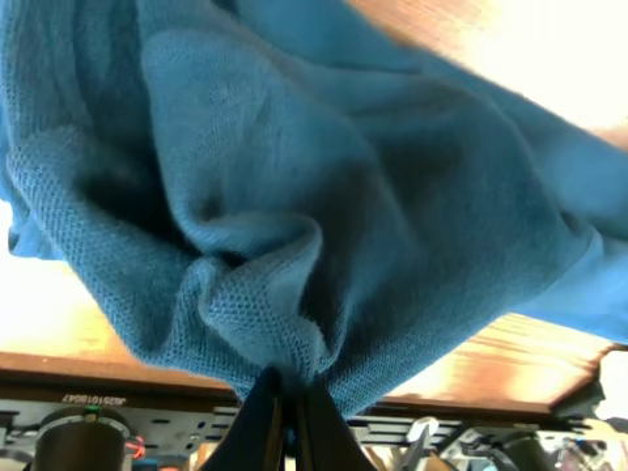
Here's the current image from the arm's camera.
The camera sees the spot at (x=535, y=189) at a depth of 26 cm.
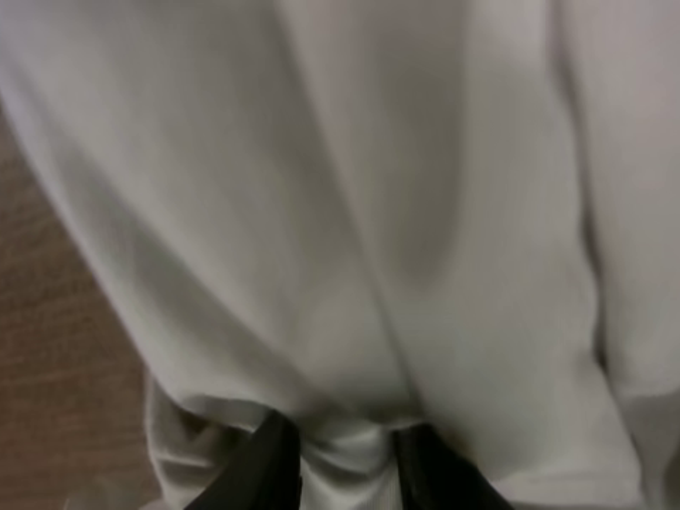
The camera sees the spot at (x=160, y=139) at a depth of 7 cm.
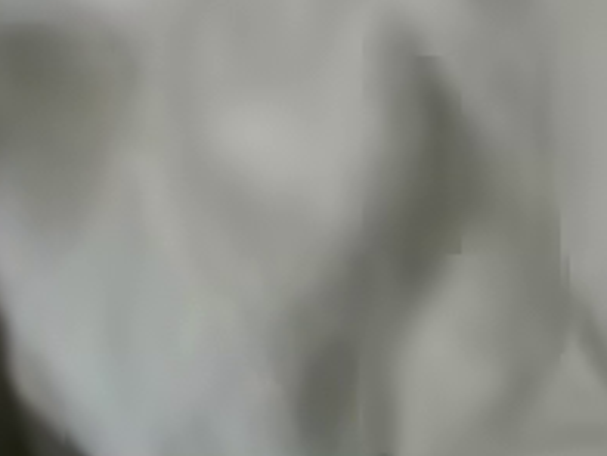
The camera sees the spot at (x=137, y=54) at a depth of 12 cm.
